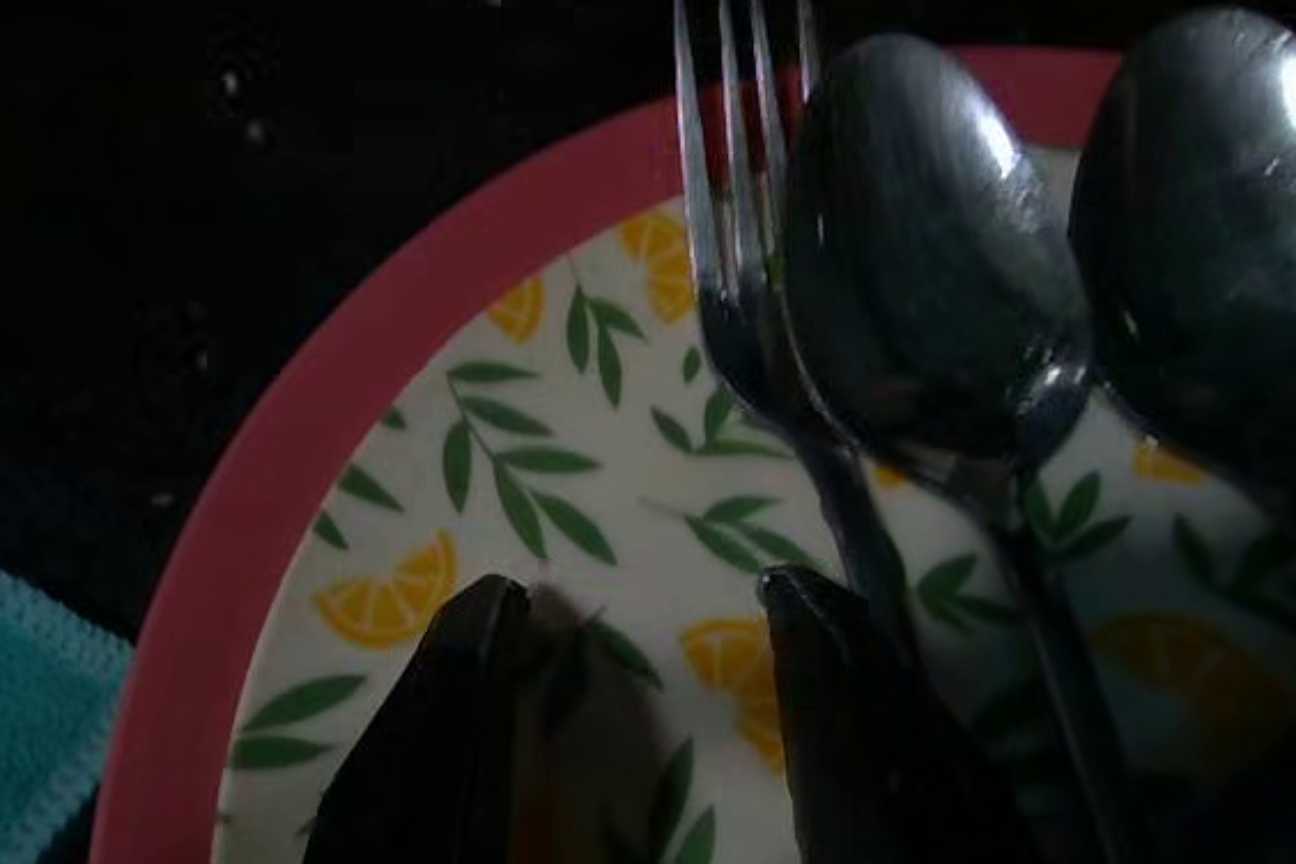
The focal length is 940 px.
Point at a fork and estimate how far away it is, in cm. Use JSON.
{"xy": [745, 336], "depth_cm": 12.7}
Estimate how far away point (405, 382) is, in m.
0.128
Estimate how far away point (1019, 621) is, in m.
0.109
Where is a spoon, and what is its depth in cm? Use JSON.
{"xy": [1189, 219], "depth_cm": 11.3}
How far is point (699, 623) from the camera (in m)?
0.114
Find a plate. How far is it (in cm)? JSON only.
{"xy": [536, 428], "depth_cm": 12.5}
